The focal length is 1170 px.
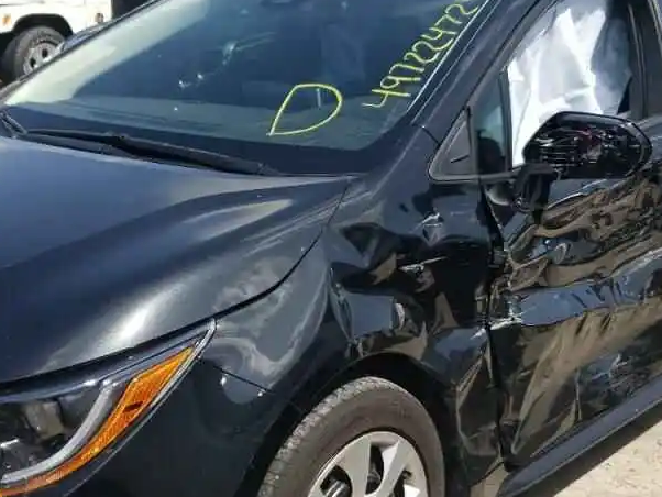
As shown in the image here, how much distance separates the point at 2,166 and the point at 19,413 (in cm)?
103

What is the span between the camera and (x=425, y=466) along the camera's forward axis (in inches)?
108

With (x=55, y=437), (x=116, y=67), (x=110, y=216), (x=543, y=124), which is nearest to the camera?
(x=55, y=437)

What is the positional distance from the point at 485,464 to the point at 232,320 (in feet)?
3.13

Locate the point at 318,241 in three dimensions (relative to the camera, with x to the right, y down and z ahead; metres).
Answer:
(-0.03, -0.01, 2.51)

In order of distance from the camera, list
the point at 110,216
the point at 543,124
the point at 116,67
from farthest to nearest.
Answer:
the point at 116,67, the point at 543,124, the point at 110,216

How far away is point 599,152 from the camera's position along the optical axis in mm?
2902

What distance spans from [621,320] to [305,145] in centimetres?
114

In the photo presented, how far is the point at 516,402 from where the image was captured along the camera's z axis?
9.76 ft

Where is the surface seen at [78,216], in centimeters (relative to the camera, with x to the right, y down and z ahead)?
(-55, -7, 252)

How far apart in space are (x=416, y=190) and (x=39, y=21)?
8737 millimetres

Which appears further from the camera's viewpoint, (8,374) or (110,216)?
(110,216)

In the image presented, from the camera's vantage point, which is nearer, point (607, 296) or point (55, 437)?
point (55, 437)

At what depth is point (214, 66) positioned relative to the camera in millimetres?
3344

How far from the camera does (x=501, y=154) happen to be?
9.82 feet

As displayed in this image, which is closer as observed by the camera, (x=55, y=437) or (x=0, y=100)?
(x=55, y=437)

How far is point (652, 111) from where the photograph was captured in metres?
3.65

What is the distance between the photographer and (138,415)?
6.96ft

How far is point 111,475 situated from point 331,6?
1799mm

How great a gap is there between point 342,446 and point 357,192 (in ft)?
1.89

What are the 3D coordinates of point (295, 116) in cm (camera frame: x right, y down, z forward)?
(-9, -34, 303)

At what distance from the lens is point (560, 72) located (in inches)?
134

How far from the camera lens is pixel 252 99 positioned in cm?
316
